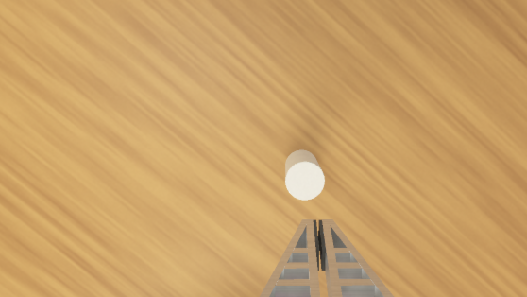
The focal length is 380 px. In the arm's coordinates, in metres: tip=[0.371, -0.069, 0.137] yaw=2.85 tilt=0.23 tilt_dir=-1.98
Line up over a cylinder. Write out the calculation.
Cylinder: at (303, 175)
Where the gripper would land: (305, 181)
Gap right in the image: about -0.003 m
Gap up in the image: about 0.015 m
Image right, in the arm's axes = (cos(yaw), sin(yaw)) = (cos(2.85), sin(2.85)) = (-0.958, 0.287)
Image up, in the arm's axes = (-sin(yaw), cos(yaw)) = (-0.287, -0.958)
Move = gap right * image right + gap up * image up = -0.003 * (-0.958, 0.287) + 0.015 * (-0.287, -0.958) = (-0.001, -0.015) m
New position = tip + move = (0.371, -0.069) + (-0.001, -0.015) = (0.370, -0.084) m
Distance to move = sqrt((-0.001)^2 + (-0.015)^2) = 0.015 m
Lined up before the move (within 0.02 m)? 0.015 < 0.02, so yes
